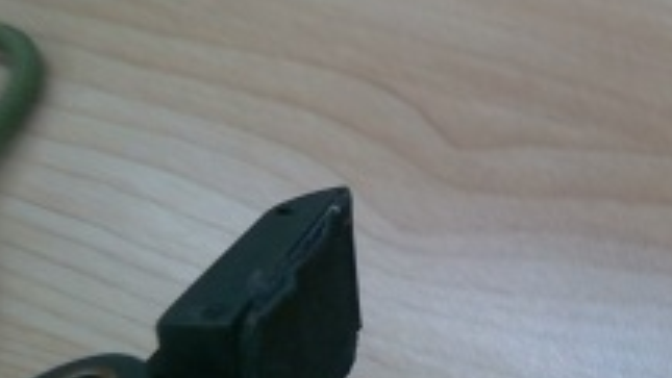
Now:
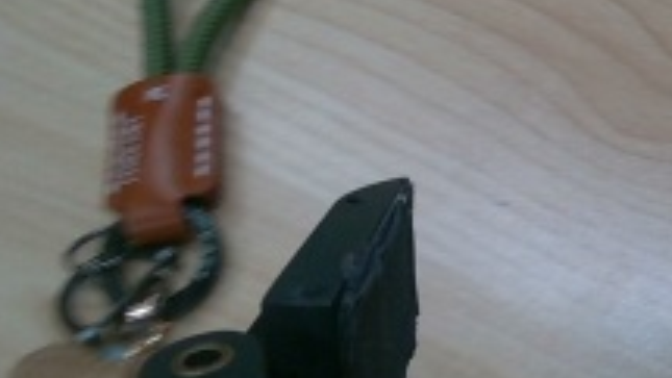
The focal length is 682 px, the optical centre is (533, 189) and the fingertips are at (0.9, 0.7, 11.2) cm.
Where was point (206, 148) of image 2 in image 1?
out of view
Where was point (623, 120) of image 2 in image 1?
[404, 216]
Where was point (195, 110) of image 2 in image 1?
out of view
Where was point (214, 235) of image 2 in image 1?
out of view
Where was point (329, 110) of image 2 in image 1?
[94, 243]
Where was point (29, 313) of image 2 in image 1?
out of view
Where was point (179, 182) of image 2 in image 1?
out of view
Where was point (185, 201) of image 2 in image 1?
out of view
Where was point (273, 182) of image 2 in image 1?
[27, 330]
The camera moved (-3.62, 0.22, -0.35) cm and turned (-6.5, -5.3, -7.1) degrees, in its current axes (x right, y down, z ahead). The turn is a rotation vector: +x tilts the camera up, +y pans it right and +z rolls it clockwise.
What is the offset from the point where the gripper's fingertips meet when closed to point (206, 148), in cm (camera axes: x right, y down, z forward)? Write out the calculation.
Match in image 1: out of view, so can't triangulate
Estimated depth ~ 15.7 cm
Right of the camera = (x - centre x) * depth / focal length = (206 - 533) * 15.7 / 682 = -7.5 cm
Down from the camera = (y - centre y) * depth / focal length = (148 - 189) * 15.7 / 682 = -0.9 cm
Offset = (right, down, depth) - fingertips = (-7.5, -0.9, 15.7) - (0.9, 0.7, 11.2) = (-8.4, -1.6, 4.5) cm
Would the fingertips close on that exact spot? no
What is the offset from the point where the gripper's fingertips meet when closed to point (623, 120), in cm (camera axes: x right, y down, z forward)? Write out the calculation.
Match in image 1: (404, 216)
Lens distortion: small
With the camera's turn undone = (404, 216) rotated by (6.5, 5.3, 7.1) degrees = (470, 127)
Disparity in x = 470 - 623 = -153 px
Pixels from centre = 470 - 533 = -63 px
Depth = (focal length * move right - pixels from centre * move ahead) / disparity = (682 * (-3.62) - (-63) * (-0.35)) / (-153) = (-2468.84 - 22.05) / (-153) = -2490.89 / (-153) = 16.3 cm
Right of the camera = (x - centre x) * depth / focal length = (623 - 533) * 16.3 / 682 = 2.2 cm
Down from the camera = (y - centre y) * depth / focal length = (120 - 189) * 16.3 / 682 = -1.6 cm
Offset = (right, down, depth) - fingertips = (2.2, -1.6, 16.3) - (0.9, 0.7, 11.2) = (1.3, -2.3, 5.1) cm
Would the fingertips close on that exact spot? no
